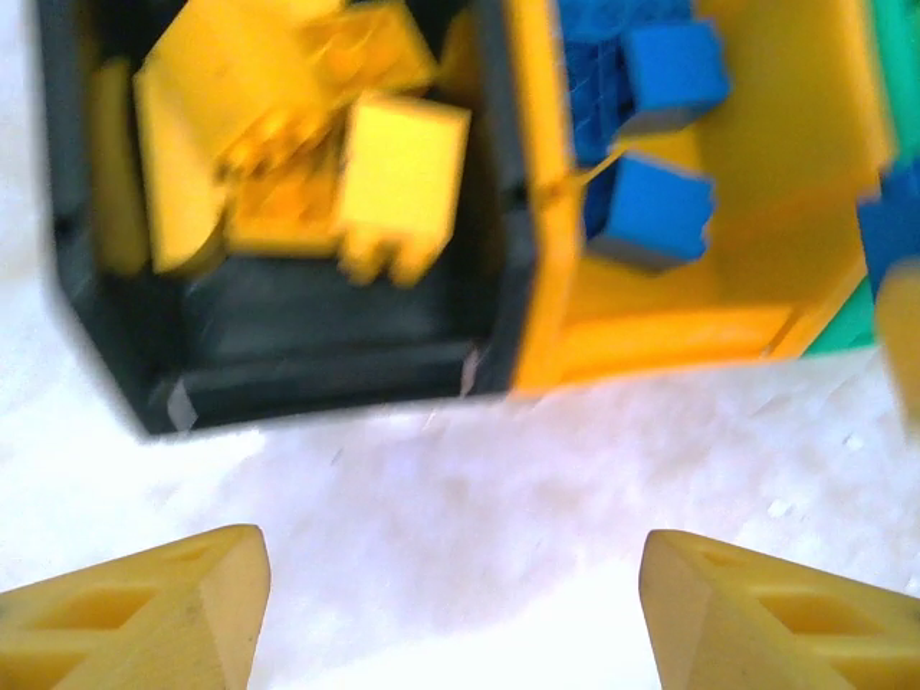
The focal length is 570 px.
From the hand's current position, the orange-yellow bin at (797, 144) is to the right.
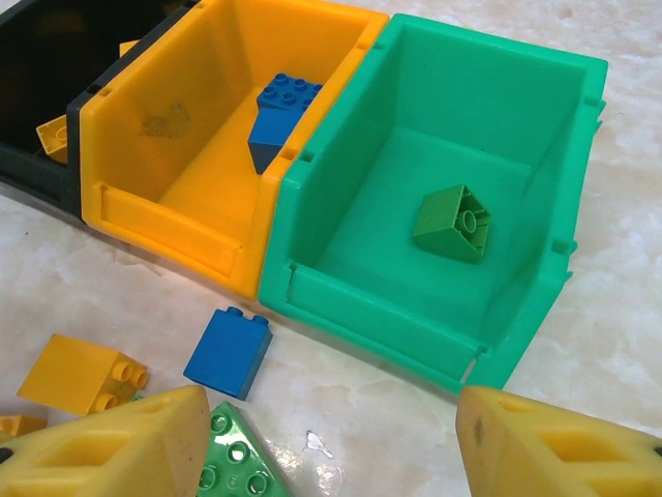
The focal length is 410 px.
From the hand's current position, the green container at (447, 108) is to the right.
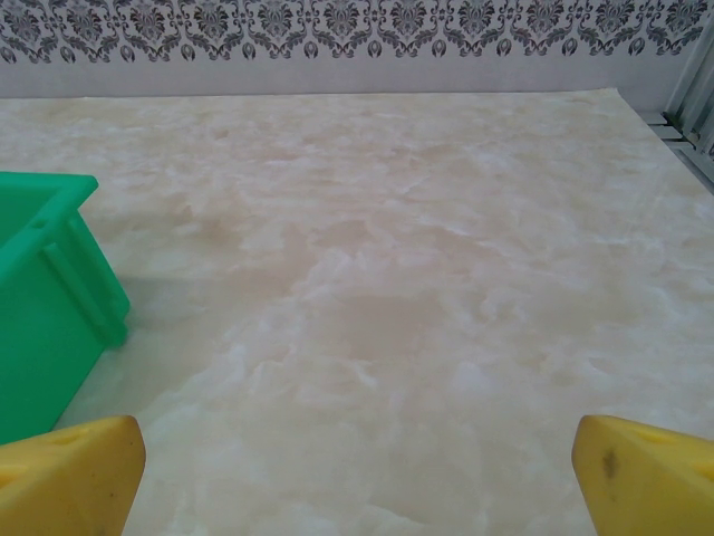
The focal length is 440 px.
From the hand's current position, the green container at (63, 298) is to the left.
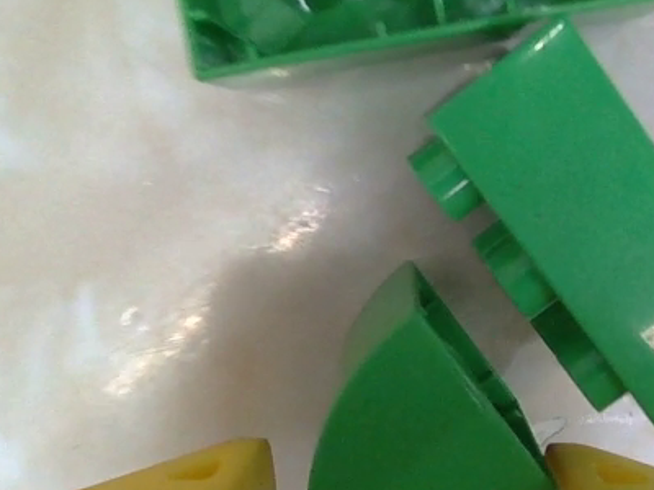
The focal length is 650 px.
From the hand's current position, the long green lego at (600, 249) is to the right.
